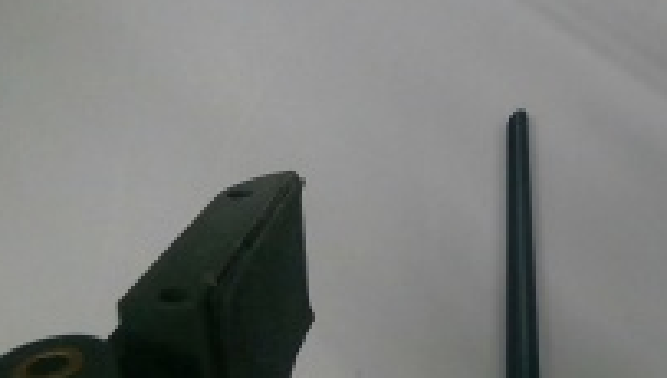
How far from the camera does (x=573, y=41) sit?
0.18m

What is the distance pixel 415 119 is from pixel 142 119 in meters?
0.08

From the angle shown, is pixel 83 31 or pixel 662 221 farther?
pixel 83 31

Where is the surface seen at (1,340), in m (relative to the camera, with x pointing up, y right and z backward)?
(-0.038, -0.080, -0.192)

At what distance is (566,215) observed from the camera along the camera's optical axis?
0.538 feet

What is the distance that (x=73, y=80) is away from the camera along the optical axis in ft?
0.72

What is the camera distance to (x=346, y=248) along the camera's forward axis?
0.579 feet

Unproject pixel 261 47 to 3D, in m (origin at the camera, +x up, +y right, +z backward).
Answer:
(0.039, -0.019, -0.207)

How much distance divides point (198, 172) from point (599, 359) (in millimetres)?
112

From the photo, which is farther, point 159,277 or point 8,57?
point 8,57

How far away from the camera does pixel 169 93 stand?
0.685ft

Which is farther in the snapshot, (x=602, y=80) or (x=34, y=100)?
(x=34, y=100)

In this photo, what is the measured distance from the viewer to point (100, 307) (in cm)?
18.8

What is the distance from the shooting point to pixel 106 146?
20.7 centimetres

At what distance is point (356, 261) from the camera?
0.17m

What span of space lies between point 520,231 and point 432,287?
25 millimetres

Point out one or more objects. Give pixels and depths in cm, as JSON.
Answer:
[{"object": "brush", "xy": [520, 356], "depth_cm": 15.3}]

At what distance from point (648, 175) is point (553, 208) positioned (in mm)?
25
